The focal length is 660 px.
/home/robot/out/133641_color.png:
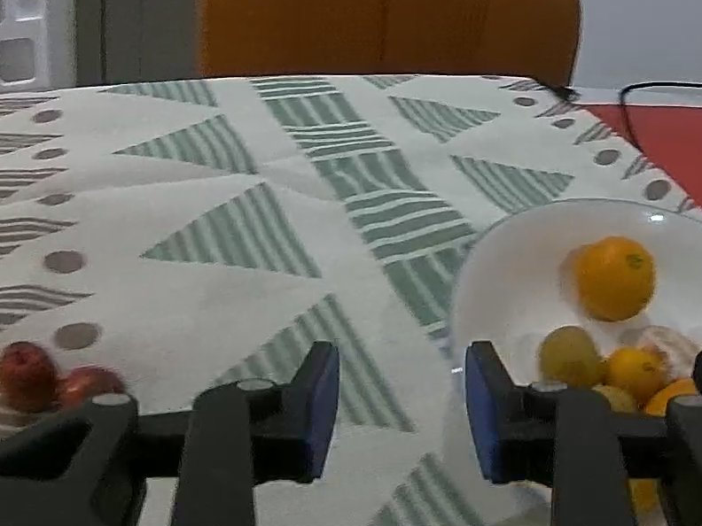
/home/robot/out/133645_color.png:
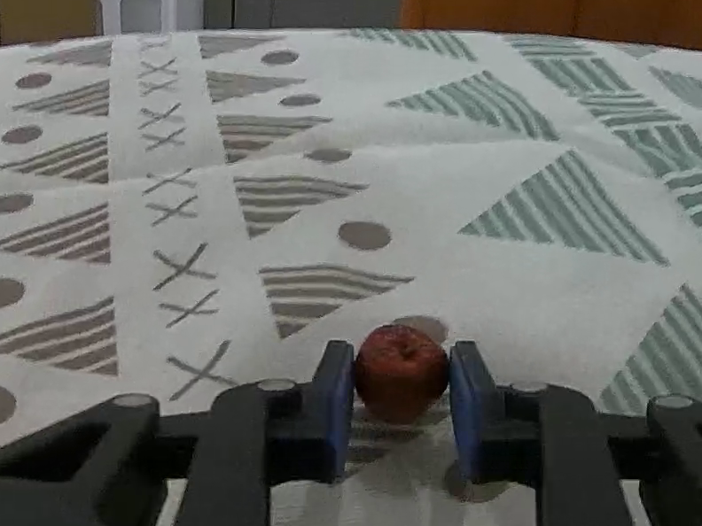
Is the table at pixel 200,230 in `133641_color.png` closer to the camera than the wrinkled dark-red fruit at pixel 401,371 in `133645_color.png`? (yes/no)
No
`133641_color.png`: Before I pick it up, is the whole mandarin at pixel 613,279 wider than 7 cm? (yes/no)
No
